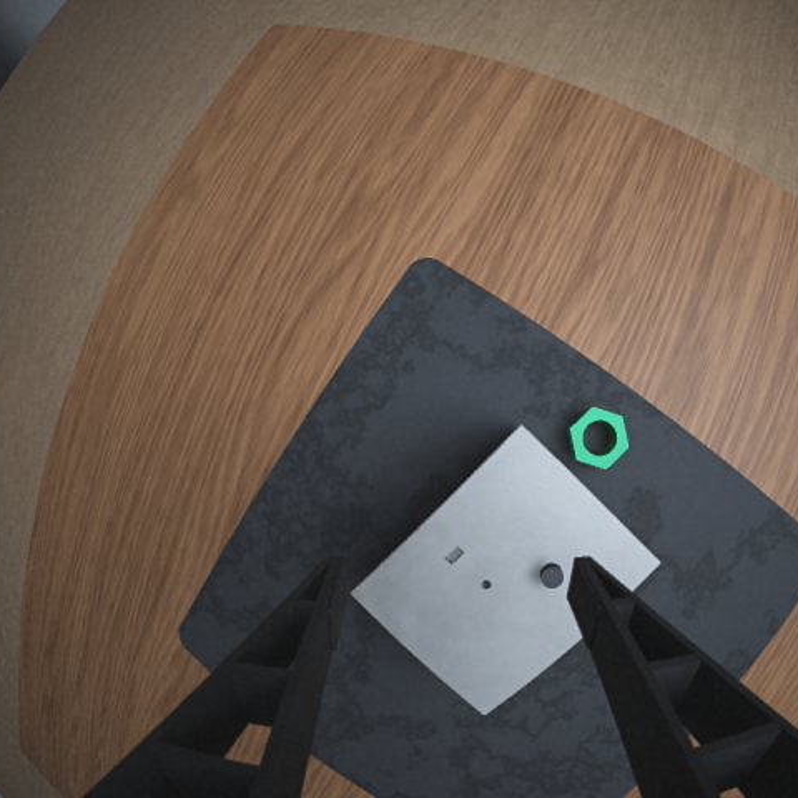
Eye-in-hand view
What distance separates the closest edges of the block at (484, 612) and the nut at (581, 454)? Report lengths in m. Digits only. 0.01
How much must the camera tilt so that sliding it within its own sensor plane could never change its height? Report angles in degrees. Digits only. 14
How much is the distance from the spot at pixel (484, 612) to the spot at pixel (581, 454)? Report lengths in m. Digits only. 0.11
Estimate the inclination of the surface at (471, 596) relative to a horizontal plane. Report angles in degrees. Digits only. 0
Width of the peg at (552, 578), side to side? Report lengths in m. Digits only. 0.01
